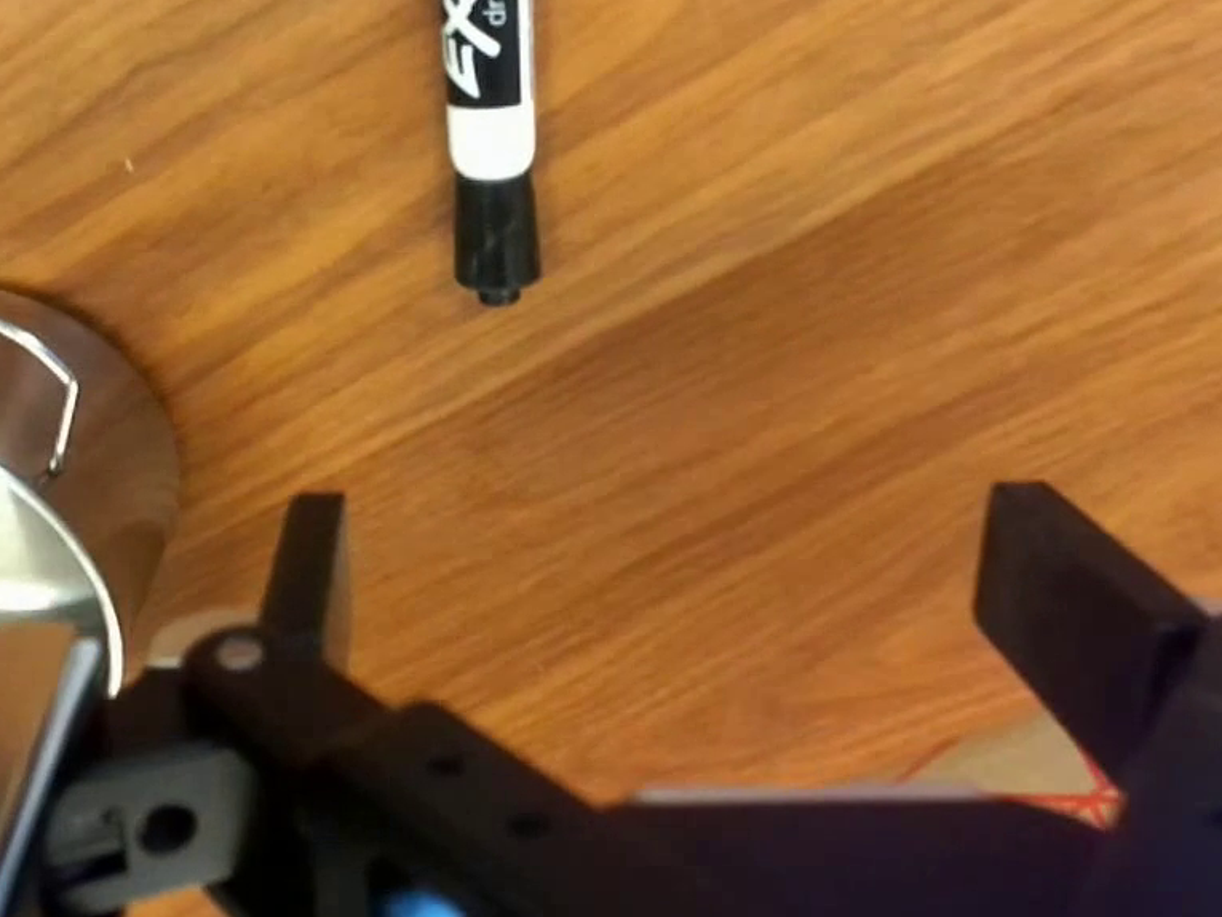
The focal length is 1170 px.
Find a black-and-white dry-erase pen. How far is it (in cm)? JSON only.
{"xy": [476, 3], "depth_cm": 22.3}
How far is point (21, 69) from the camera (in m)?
0.248
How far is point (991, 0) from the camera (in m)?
0.234
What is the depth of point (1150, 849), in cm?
8.1
